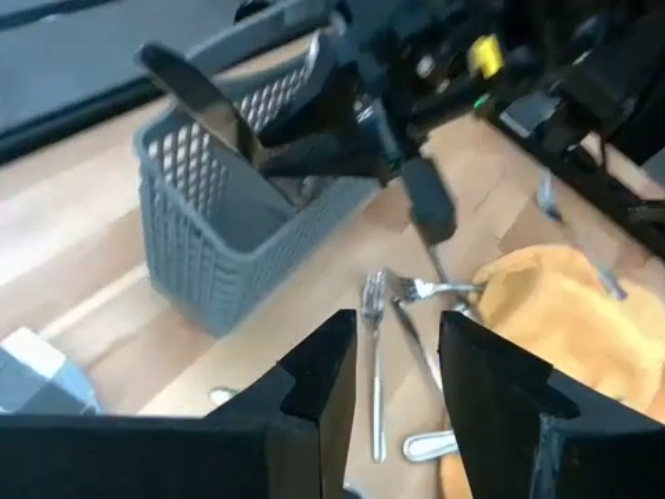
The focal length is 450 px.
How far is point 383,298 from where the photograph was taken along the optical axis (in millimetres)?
438

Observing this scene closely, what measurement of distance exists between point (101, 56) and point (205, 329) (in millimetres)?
1677

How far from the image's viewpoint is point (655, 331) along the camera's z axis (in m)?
0.506

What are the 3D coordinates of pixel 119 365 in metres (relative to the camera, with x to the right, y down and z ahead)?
(-0.159, 0.086, 0.337)

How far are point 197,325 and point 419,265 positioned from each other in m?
0.233

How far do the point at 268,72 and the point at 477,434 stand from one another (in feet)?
0.972

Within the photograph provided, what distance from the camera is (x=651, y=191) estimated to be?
693mm

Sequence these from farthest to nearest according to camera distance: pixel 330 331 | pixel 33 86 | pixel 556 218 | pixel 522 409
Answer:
pixel 33 86 > pixel 556 218 > pixel 330 331 > pixel 522 409

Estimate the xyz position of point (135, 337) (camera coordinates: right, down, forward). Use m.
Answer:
(-0.153, 0.068, 0.350)

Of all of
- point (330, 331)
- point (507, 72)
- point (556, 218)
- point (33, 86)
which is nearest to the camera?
point (330, 331)

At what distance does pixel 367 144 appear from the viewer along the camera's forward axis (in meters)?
0.247

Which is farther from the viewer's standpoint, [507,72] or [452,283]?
[452,283]

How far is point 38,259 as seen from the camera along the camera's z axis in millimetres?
359

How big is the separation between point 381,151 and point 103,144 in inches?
12.41

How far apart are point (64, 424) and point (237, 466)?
1.4 centimetres

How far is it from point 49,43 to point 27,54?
9.5 centimetres

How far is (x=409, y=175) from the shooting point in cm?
22.8

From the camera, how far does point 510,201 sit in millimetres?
578

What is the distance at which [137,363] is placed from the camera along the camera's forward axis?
34.1 cm

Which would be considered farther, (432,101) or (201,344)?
(201,344)

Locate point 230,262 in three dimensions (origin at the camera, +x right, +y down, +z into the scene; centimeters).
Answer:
(-6.0, 0.8, 26.9)

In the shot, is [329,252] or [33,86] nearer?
[329,252]

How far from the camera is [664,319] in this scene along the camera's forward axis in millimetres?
523
